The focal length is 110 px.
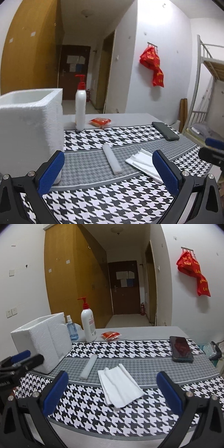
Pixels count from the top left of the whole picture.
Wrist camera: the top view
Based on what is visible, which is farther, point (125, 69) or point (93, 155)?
point (125, 69)

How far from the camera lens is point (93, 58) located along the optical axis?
137.13 inches

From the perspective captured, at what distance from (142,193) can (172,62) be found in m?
2.029

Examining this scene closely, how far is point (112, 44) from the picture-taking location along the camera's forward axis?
2131 mm

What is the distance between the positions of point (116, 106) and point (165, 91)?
3.078ft

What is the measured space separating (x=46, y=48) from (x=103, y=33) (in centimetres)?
190.2

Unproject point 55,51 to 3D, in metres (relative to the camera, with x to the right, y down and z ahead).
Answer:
(-1.421, -1.587, 2.120)

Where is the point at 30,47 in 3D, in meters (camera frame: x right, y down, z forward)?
(-0.997, -0.835, 0.842)

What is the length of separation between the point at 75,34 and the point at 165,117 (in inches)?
152.17

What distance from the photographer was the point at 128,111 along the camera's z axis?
1546 mm

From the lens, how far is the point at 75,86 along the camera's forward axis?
3.608m

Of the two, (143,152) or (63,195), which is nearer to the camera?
(63,195)

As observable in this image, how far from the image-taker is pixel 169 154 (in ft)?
0.980

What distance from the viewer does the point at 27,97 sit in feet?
0.719

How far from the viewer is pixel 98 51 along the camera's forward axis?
289.5cm

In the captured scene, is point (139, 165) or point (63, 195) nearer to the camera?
point (63, 195)

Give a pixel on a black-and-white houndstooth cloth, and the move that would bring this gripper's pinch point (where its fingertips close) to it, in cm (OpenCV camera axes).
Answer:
(107, 203), offset (-0.1, 12.0, 1.1)

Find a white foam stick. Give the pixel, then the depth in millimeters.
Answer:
[112,159], 246 millimeters

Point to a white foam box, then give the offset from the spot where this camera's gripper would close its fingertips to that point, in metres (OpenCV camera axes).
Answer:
(21,131), offset (-0.119, -0.021, -0.024)

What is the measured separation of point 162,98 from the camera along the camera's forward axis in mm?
1705
